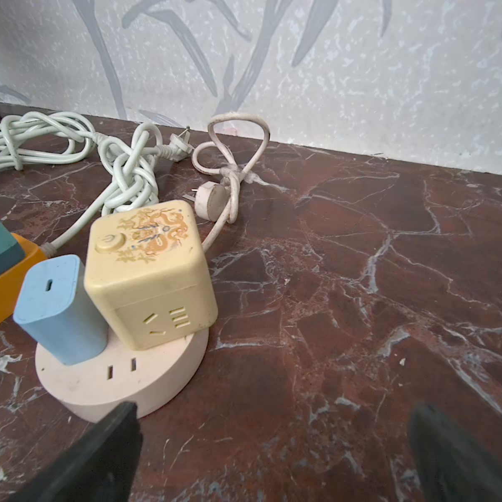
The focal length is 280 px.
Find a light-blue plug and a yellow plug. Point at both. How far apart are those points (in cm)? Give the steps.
Light-blue plug: at (56, 312), depth ≈ 14.0 cm
Yellow plug: at (148, 279), depth ≈ 13.7 cm
Difference in the image plane ≈ 5.0 cm
Depth difference = 14.0 − 13.7 = 0.3 cm
Distance = √(difference in the image plane² + depth difference²) = √(5.0² + 0.3²) = 5.0 cm
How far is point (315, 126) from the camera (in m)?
0.431
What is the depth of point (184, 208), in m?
0.169
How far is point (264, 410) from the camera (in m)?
0.174
